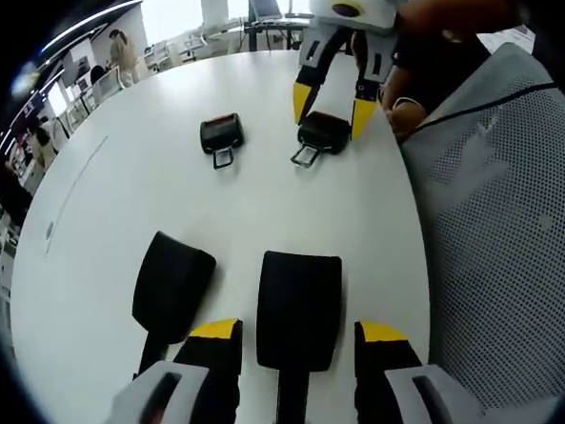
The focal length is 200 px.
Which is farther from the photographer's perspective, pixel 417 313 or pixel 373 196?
pixel 373 196

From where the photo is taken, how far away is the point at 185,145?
231 millimetres

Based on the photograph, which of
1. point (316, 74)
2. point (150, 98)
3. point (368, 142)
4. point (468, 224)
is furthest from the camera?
point (150, 98)

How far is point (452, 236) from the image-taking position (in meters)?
0.134

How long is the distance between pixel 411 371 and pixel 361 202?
150 mm

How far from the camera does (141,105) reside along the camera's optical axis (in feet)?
1.143

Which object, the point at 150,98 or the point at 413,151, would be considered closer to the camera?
the point at 413,151

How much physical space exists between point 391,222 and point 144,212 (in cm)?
24.7

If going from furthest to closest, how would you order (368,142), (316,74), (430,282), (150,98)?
1. (150,98)
2. (368,142)
3. (316,74)
4. (430,282)

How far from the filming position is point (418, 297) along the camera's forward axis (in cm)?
12.8

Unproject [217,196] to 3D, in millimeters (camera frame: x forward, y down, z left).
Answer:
(185, -15, 61)

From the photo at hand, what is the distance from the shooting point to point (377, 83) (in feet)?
0.515

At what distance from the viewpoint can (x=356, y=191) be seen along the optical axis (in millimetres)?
183

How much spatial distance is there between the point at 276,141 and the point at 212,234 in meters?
0.128

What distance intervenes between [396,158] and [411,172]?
2.4 cm

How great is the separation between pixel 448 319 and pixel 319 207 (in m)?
0.156

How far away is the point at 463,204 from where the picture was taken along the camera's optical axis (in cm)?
12.6

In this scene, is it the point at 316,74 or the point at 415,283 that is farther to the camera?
the point at 316,74

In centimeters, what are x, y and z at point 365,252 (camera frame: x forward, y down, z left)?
(15.2, 3.2, -6.7)

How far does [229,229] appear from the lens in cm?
16.7

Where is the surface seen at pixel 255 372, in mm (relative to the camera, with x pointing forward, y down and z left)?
(107, 110, 21)

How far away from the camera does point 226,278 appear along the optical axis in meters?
0.145

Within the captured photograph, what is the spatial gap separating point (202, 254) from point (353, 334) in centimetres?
12.3
